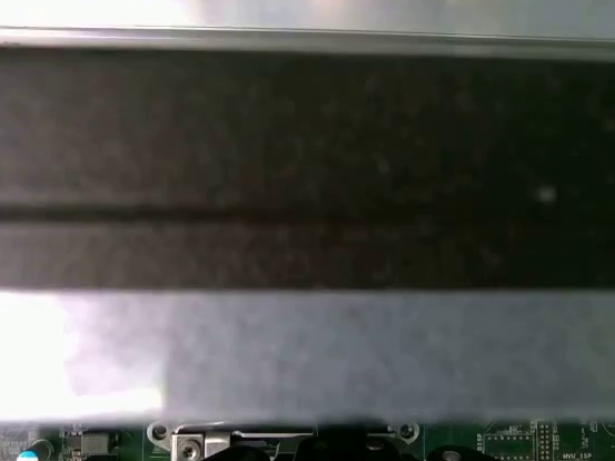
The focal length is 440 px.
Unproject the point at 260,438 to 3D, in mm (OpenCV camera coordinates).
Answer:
(-17, 77, 160)

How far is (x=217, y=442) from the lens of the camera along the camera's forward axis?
0.510ft

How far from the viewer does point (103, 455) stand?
0.525ft

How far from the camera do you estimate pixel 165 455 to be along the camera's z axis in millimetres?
163

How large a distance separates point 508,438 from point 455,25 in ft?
0.589

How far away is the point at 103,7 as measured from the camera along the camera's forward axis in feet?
0.660

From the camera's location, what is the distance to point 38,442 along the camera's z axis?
0.160 meters

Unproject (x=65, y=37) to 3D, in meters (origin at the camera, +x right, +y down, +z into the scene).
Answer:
(-0.109, -0.087, 0.200)

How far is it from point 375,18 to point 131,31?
0.364ft

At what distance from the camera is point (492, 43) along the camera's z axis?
20.3 centimetres

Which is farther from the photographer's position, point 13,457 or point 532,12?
point 532,12

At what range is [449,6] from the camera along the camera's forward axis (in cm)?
20.4

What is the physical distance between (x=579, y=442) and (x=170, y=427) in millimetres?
159

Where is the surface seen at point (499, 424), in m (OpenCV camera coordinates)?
(0.075, 0.076, 0.167)

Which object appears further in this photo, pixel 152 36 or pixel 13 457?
pixel 152 36

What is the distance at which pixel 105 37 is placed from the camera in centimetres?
20.1

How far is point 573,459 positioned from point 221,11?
0.788 feet

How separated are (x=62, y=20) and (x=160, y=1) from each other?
0.146 feet

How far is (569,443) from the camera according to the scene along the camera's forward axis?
16.8 centimetres

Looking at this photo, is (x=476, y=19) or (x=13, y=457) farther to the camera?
(x=476, y=19)
